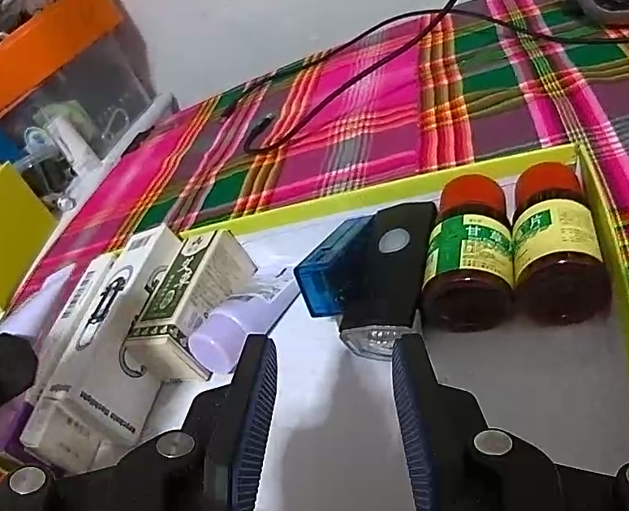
Out of the point at (441, 240) and the point at (132, 57), closest to the camera is the point at (441, 240).
The camera sees the point at (516, 235) at a depth of 0.16 meters.
Measured point to point, the point at (441, 240) and the point at (351, 302) are 0.04 meters apart.
The real-world distance between the point at (292, 223) and the point at (286, 28) is approximately 0.52 meters.
